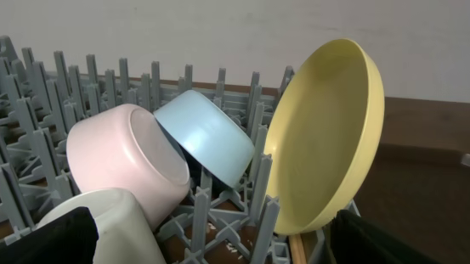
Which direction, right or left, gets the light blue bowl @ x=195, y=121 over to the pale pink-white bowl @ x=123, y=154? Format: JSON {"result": "left"}
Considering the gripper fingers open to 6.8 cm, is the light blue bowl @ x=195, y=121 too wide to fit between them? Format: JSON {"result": false}
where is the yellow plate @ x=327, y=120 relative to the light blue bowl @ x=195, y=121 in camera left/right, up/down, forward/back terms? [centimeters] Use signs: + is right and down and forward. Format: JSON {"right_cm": 12.8, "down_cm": -0.2, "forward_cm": 2.2}
